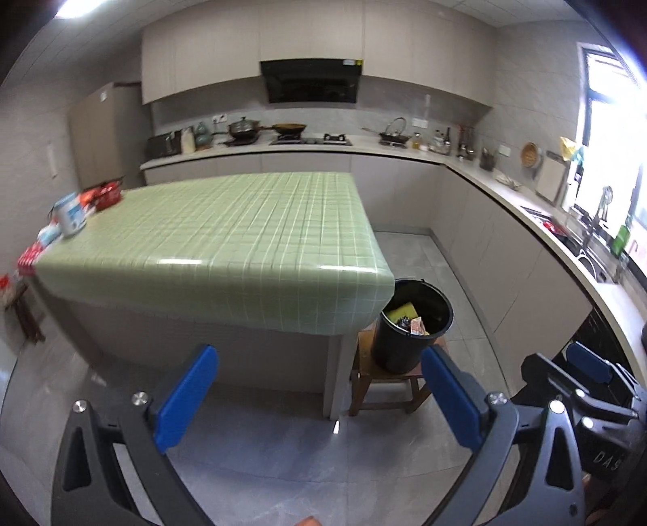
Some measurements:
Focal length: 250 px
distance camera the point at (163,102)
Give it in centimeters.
About 196 centimeters from the camera.

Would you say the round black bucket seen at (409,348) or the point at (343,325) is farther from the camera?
The more distant is the round black bucket seen at (409,348).

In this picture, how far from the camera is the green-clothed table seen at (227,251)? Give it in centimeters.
Close to 52 centimeters.

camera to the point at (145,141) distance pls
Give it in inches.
Its depth is about 82 inches.

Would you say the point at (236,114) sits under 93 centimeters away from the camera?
no

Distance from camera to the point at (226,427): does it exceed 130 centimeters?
no

